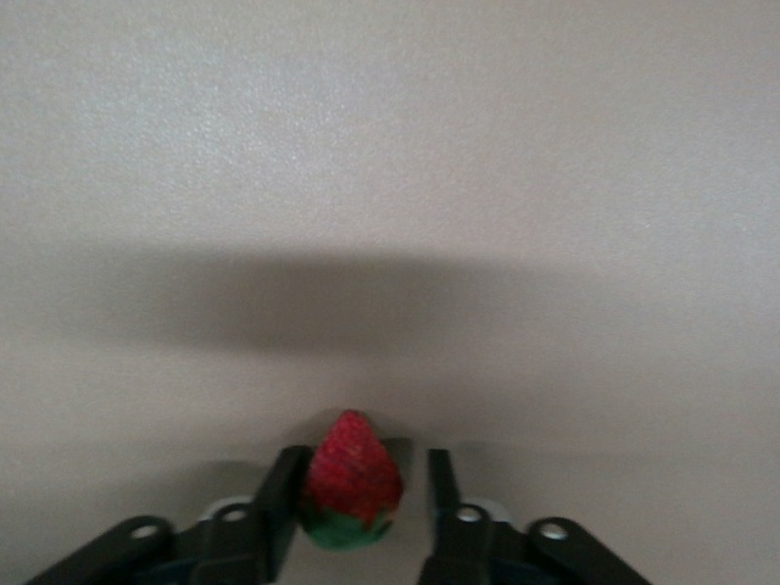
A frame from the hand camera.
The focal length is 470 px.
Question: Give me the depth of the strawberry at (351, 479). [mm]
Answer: 128 millimeters.

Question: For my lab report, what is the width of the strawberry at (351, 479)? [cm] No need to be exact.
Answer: 3 centimeters.

